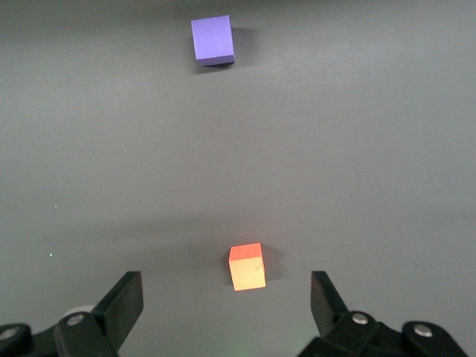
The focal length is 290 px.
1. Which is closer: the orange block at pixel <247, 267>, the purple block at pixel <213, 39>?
Going with the purple block.
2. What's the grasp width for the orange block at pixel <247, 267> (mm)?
Maybe 65 millimetres.
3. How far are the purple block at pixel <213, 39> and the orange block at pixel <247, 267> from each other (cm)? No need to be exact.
Around 40 centimetres.
